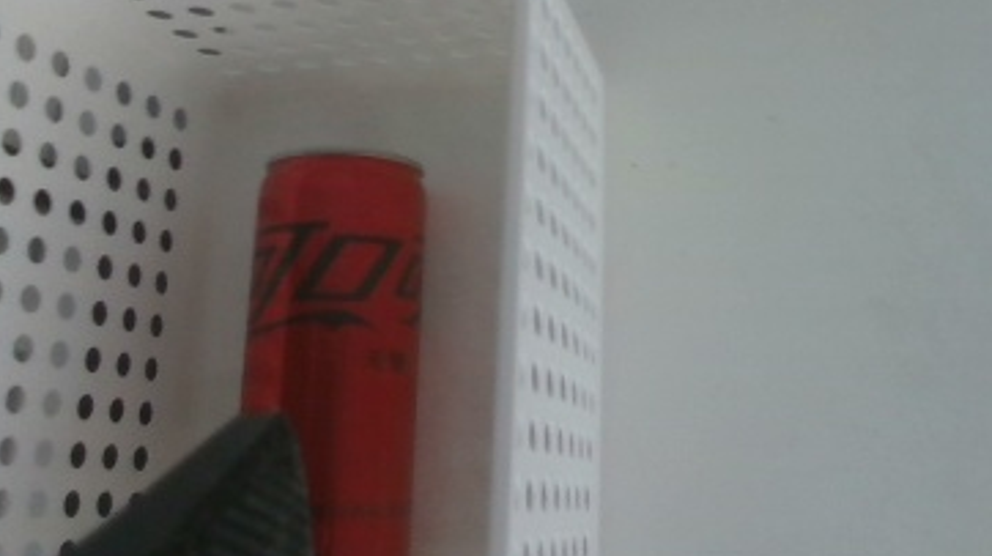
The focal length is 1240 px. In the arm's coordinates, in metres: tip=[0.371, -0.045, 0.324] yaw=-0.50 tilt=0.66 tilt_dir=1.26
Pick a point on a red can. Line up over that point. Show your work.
Red can: at (330, 373)
Going straight down, the gripper lands at: (811, 516)
Error right in the picture ≈ -0.145 m
Error up in the picture ≈ 0.046 m
Picture right, in the arm's axes = (cos(yaw), sin(yaw)) = (cos(-0.50), sin(-0.50)) = (0.878, -0.479)
Picture up, in the arm's axes = (-sin(yaw), cos(yaw)) = (0.479, 0.878)
Move = error right * picture right + error up * picture up = -0.145 * (0.878, -0.479) + 0.046 * (0.479, 0.878) = (-0.105, 0.110) m
New position = tip + move = (0.371, -0.045) + (-0.105, 0.110) = (0.266, 0.065) m
Length of the move = sqrt((-0.105)^2 + 0.110^2) = 0.152 m
Lined up to begin with (within 0.02 m)? 0.152 >= 0.02, so no
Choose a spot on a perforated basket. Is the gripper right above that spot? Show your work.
Perforated basket: at (135, 61)
Going straight down, the gripper lands at: (811, 516)
Error right in the picture ≈ -0.222 m
Error up in the picture ≈ 0.158 m
Picture right, in the arm's axes = (cos(yaw), sin(yaw)) = (cos(-0.50), sin(-0.50)) = (0.878, -0.479)
Picture up, in the arm's axes = (-sin(yaw), cos(yaw)) = (0.479, 0.878)
Move = error right * picture right + error up * picture up = -0.222 * (0.878, -0.479) + 0.158 * (0.479, 0.878) = (-0.119, 0.245) m
New position = tip + move = (0.371, -0.045) + (-0.119, 0.245) = (0.252, 0.200) m
Length of the move = sqrt((-0.119)^2 + 0.245^2) = 0.272 m
Lined up (within 0.02 m)? 0.272 >= 0.02, so no
